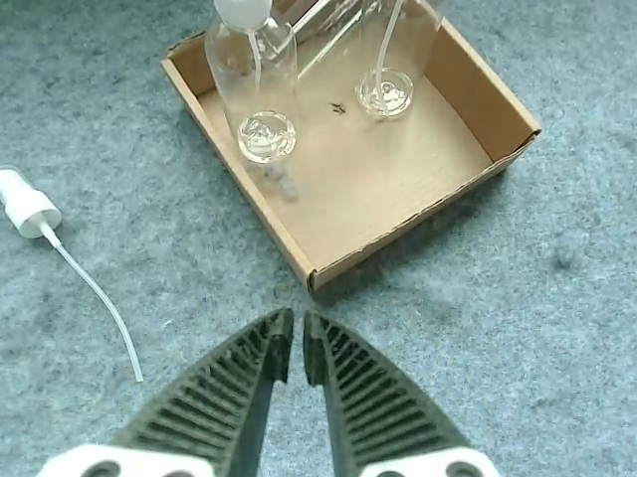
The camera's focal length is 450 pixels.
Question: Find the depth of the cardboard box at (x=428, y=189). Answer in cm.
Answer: 27.2

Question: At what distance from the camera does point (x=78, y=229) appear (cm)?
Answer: 26.2

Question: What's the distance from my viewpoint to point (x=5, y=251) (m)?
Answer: 0.257

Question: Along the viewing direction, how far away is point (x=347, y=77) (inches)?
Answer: 11.6

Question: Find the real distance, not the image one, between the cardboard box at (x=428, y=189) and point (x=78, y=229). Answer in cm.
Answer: 20.8

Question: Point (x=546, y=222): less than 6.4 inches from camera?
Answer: Nope

